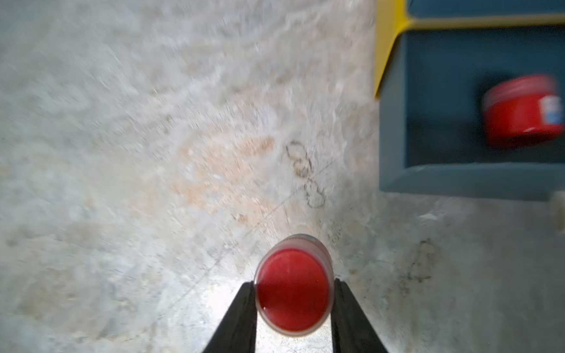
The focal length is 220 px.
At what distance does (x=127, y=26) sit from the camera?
259 mm

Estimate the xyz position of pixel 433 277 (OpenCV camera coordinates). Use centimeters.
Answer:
(10.5, 6.5, 14.8)

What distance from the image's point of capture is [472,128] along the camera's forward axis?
16.0 cm

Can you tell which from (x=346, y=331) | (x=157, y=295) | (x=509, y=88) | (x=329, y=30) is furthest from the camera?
(x=329, y=30)

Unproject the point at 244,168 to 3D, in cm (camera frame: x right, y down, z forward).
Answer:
(-3.2, -0.7, 19.3)

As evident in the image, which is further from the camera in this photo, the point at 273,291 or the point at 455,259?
the point at 455,259

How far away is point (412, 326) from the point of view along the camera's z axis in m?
0.145

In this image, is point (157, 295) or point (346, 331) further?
point (157, 295)

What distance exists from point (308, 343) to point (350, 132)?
0.152 metres

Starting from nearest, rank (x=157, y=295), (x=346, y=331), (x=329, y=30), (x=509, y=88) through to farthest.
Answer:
(x=346, y=331), (x=509, y=88), (x=157, y=295), (x=329, y=30)

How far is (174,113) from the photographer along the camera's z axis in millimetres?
220

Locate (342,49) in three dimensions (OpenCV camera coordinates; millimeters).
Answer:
(57, -111, 199)

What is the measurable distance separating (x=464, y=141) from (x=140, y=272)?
0.919 feet

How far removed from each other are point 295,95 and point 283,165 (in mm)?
63

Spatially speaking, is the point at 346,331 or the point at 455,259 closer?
the point at 346,331

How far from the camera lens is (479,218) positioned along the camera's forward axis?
0.491 ft

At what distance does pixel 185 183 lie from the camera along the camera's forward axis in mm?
201

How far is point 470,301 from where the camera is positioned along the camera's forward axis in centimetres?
14.1

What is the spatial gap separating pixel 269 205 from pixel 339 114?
94mm

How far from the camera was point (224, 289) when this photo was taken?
17.5cm

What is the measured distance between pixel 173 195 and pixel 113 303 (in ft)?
0.312

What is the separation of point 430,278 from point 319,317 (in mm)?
113

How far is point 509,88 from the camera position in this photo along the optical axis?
0.132 metres
